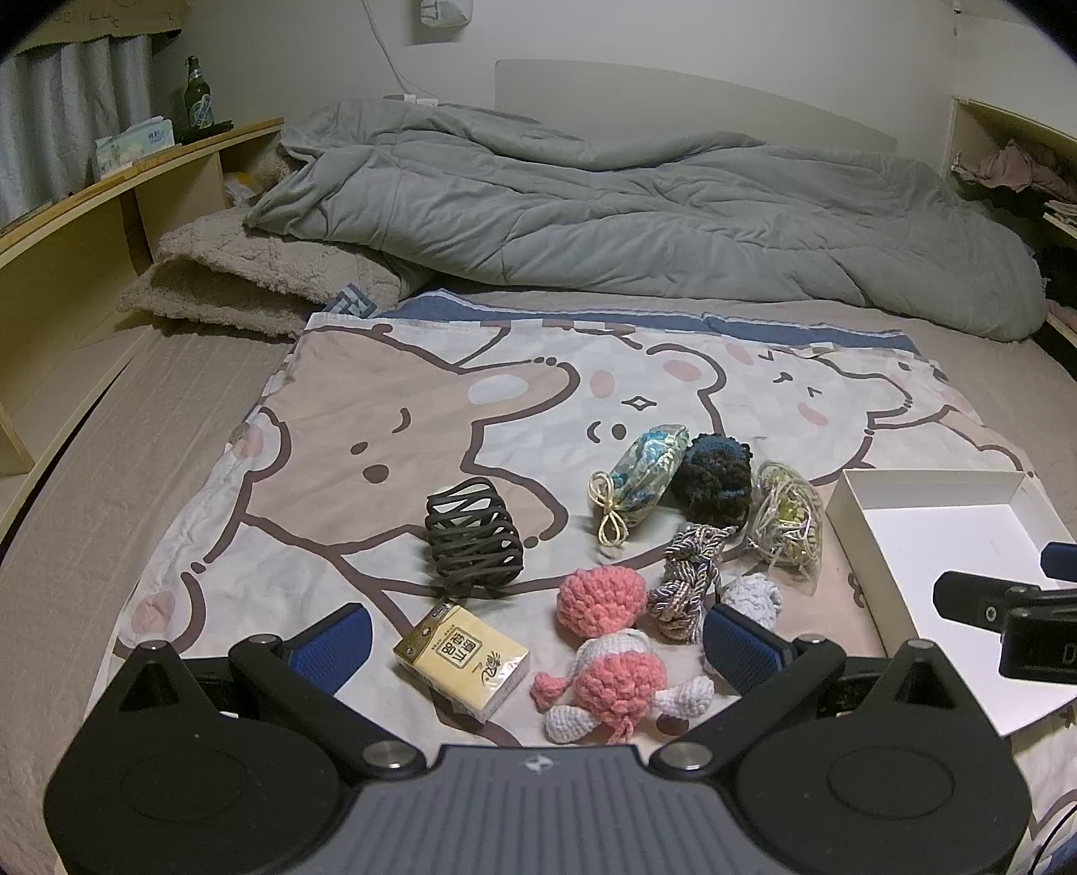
Seen from the wrist camera, is moving the beige pillow located at <250, 283> toward the pink crochet ball located at <601, 598> a move to the right or to the left?
Answer: right
Which horizontal direction in the frame leads the yellow tissue pack located at <462, 657> to the blue-green pouch located at <643, 480>?
Answer: right
Judging by the photo, is the pink-and-white crochet doll located at <620, 687> more to the left or more to the right than the beige pillow located at <250, 283>?
Answer: right
From where the camera sits, is the blue-green pouch located at <643, 480> closer or farther than the beige pillow located at <250, 283>?
Answer: closer
The yellow tissue pack located at <462, 657> stays put while the beige pillow located at <250, 283> is moved to it. Is that move closer to the camera or farther from the camera?
Answer: closer
From what you can see on screen, is the pink-and-white crochet doll located at <620, 687> up or down from the beige pillow located at <250, 283>?
Answer: down
